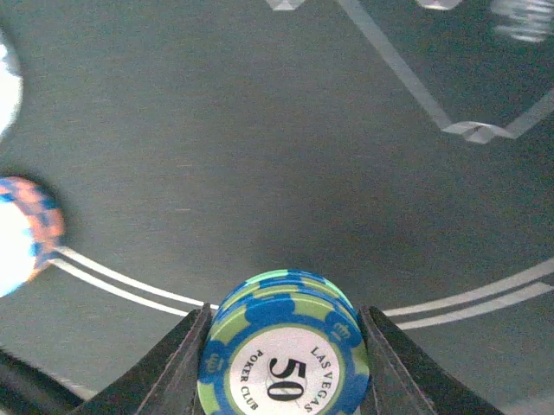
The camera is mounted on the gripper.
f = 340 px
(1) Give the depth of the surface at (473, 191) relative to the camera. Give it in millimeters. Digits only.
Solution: 123
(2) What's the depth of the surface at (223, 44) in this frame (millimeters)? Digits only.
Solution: 117
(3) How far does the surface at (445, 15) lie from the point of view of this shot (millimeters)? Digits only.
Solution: 114
